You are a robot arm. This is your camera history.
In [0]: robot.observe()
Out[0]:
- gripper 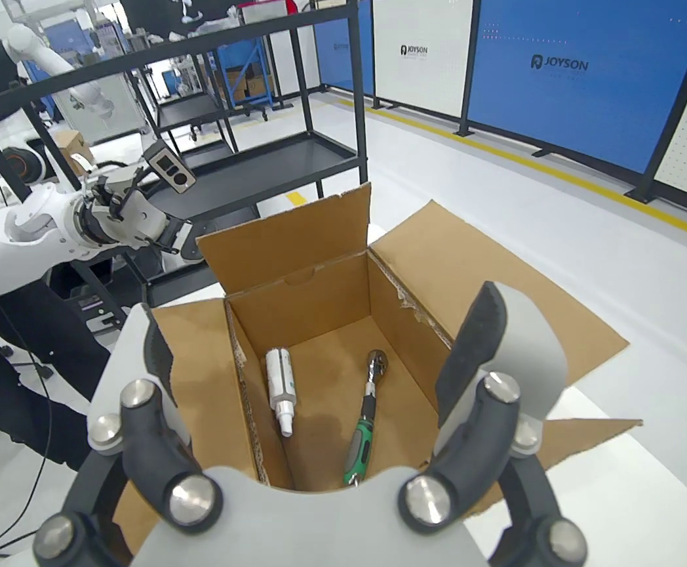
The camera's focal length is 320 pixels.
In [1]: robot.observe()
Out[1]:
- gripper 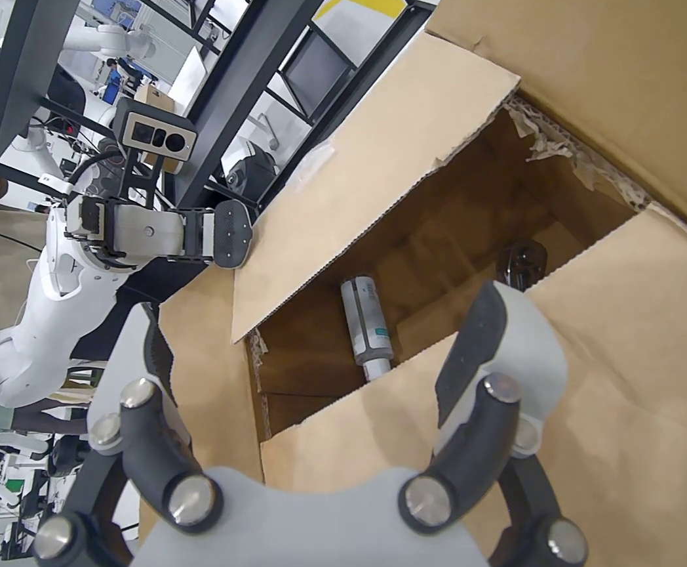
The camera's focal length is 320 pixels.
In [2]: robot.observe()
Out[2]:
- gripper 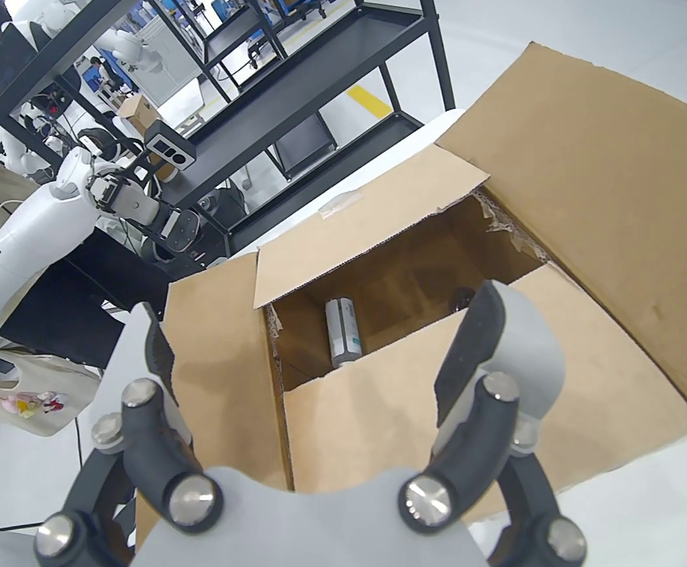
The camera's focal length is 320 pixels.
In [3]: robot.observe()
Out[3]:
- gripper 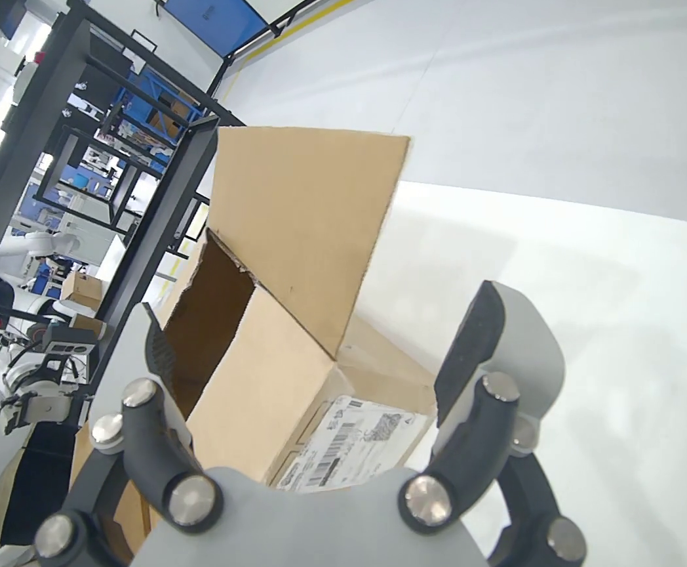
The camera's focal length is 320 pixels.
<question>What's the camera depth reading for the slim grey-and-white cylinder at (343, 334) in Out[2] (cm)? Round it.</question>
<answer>39 cm</answer>
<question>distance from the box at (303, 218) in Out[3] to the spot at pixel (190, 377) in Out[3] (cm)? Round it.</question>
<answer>38 cm</answer>
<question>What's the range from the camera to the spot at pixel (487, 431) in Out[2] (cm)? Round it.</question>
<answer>7 cm</answer>
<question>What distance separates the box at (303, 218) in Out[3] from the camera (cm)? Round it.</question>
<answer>20 cm</answer>
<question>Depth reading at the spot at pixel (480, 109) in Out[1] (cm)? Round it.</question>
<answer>15 cm</answer>
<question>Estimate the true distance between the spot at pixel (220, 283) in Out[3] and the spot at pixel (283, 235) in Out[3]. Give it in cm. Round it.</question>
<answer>25 cm</answer>
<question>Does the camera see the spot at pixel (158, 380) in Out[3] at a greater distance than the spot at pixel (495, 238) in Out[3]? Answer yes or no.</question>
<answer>no</answer>
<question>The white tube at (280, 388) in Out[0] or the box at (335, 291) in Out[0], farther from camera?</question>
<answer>the box</answer>
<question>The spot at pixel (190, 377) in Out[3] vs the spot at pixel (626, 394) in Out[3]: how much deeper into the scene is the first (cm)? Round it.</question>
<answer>25 cm</answer>
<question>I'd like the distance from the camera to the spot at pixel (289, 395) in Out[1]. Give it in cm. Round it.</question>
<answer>24 cm</answer>
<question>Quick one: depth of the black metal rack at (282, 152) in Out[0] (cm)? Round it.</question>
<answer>97 cm</answer>
